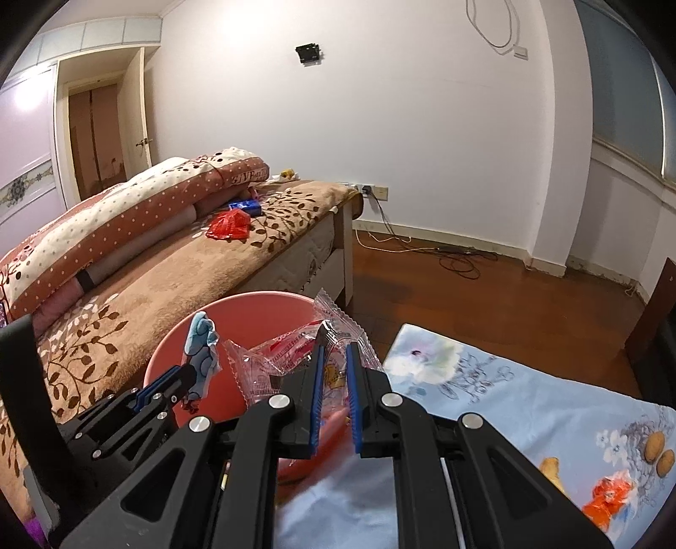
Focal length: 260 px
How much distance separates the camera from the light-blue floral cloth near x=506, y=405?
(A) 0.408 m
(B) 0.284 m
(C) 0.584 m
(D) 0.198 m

D

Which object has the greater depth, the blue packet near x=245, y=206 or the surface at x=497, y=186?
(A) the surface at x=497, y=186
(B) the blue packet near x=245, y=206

A

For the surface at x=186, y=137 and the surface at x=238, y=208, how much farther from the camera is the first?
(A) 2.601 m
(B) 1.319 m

B

